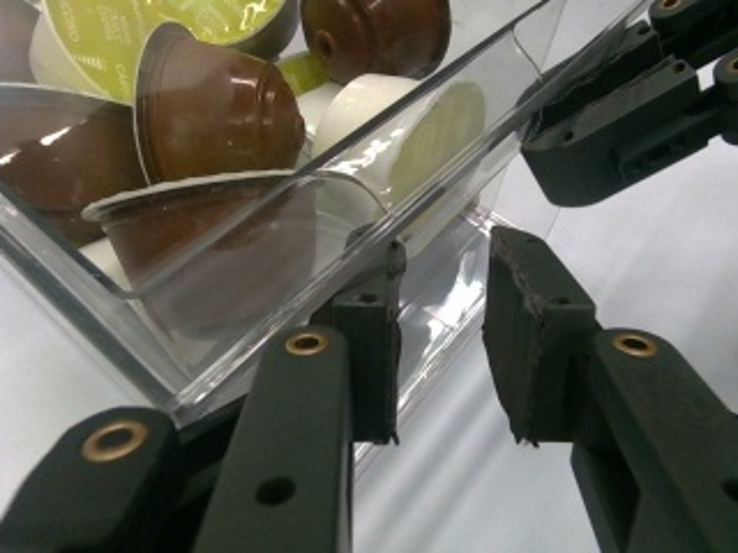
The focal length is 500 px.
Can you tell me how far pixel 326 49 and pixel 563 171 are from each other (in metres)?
0.10

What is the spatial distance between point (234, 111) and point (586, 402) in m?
0.10

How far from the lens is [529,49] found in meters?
0.13

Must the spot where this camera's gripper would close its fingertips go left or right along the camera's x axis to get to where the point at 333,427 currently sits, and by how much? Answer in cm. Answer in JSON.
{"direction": "left", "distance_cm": 2.3}

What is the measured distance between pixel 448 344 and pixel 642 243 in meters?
0.11

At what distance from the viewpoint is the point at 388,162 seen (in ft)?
0.34

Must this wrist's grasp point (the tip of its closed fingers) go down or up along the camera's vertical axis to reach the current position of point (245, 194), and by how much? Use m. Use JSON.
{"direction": "up", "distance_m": 0.018}

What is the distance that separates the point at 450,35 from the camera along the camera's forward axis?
0.564 feet

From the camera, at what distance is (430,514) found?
0.505 feet

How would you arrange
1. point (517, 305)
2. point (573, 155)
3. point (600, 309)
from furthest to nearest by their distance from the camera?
point (600, 309)
point (573, 155)
point (517, 305)

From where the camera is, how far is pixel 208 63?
0.12 m

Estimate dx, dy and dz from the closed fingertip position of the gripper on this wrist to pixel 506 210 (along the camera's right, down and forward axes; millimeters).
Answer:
(44, -32, 117)

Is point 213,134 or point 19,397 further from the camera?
point 19,397

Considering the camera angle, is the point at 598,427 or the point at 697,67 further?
the point at 697,67

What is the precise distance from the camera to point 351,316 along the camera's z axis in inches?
2.95

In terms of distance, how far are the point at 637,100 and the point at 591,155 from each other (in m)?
0.01

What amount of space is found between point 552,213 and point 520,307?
0.17 m

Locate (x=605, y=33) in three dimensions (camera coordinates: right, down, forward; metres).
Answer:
(0.060, -0.062, 0.122)

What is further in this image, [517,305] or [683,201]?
[683,201]

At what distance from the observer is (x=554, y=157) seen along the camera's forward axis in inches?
4.54

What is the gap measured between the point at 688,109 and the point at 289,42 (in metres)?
0.13

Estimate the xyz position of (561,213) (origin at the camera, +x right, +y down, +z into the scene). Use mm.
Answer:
(92, -30, 231)

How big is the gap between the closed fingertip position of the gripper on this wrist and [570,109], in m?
0.06

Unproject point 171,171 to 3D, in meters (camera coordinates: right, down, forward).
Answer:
(-0.045, -0.024, 0.118)

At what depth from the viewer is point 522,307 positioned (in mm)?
74

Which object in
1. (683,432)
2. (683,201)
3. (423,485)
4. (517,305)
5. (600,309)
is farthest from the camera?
(683,201)

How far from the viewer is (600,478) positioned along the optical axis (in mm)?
62
